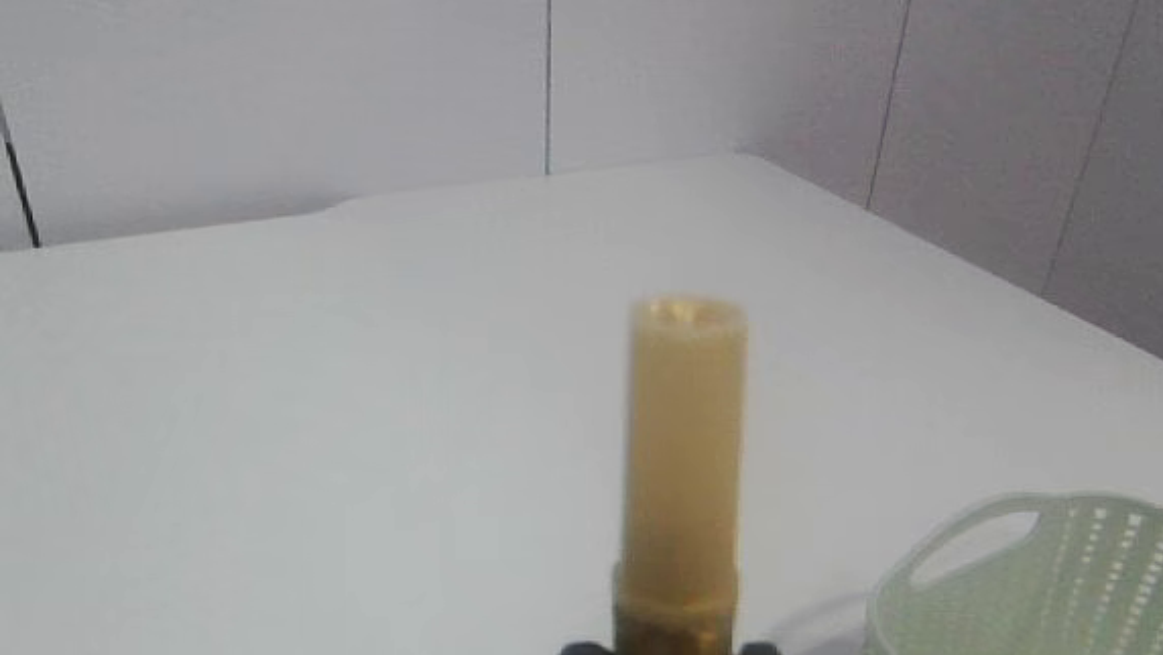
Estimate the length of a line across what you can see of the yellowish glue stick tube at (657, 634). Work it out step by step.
True size ≈ 1.3 cm
Edge pixels: (615, 633), (732, 637)
Apparent size = √((732 - 615)² + (637 - 633)²) = 117 px
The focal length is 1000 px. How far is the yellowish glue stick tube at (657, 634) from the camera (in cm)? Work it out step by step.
Distance from the camera = focal length · true size / apparent size = 1000 · 1.3 / 117 = 11.1 cm
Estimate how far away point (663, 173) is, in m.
0.917
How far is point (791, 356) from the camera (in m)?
0.648
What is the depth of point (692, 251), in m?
0.776
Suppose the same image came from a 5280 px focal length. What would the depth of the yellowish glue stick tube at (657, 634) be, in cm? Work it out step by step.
Distance from the camera = focal length · true size / apparent size = 5280 · 1.3 / 117 = 58.7 cm
